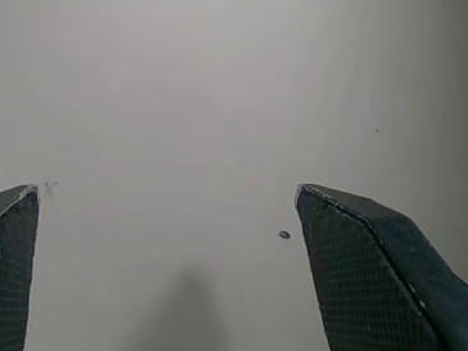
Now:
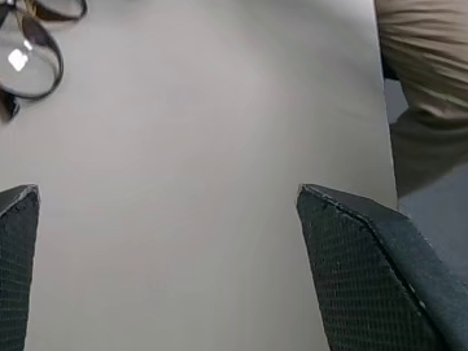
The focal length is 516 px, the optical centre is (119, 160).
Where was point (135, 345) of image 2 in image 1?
[194, 180]
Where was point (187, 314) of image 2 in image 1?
[251, 144]
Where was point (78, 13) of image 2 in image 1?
out of view
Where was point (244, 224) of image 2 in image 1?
[314, 43]
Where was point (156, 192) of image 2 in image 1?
[208, 15]
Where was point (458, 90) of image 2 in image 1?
out of view
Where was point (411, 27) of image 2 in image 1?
out of view
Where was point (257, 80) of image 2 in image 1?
out of view
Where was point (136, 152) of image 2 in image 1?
out of view
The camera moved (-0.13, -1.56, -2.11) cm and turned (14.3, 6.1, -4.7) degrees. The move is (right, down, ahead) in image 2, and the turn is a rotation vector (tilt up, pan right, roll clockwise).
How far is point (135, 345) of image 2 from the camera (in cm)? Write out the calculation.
In image 1: (194, 180)
Lens distortion: small
Corrected for the turn = (194, 180) rotated by (-14.3, -6.1, 4.7) degrees = (133, 316)
Parallax in y = 316 − 345 = -29 px
Pixels from centre = 316 − 160 = 156 px
Depth = (focal length × move down − pixels from centre × move ahead) / parallax = (516 × (-1.56) − 156 × (-2.11)) / (-29) = (-804.96 − (-329.16)) / (-29) = -475.8 / (-29) = 16.4 cm
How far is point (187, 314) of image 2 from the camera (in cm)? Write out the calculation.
In image 1: (251, 144)
Lens distortion: small
Corrected for the turn = (251, 144) rotated by (-14.3, -6.1, 4.7) degrees = (192, 282)
Parallax in y = 282 − 314 = -32 px
Pixels from centre = 282 − 160 = 122 px
Depth = (focal length × move down − pixels from centre × move ahead) / parallax = (516 × (-1.56) − 122 × (-2.11)) / (-32) = (-804.96 − (-257.42)) / (-32) = -547.54 / (-32) = 17.1 cm
